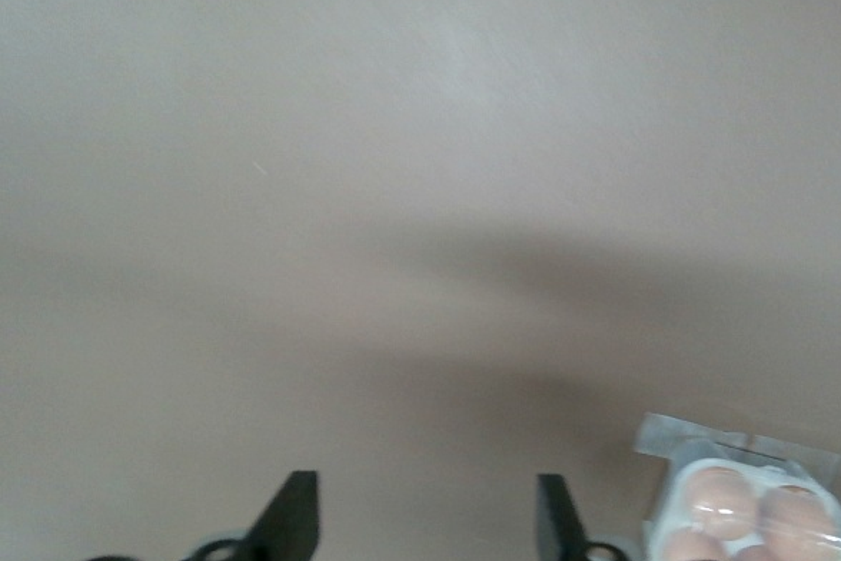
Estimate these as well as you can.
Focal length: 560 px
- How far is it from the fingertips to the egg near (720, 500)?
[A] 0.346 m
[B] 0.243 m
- [B]
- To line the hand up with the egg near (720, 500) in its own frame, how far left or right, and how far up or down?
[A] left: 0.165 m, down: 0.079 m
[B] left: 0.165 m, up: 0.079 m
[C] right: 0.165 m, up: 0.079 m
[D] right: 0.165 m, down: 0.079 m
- [D]
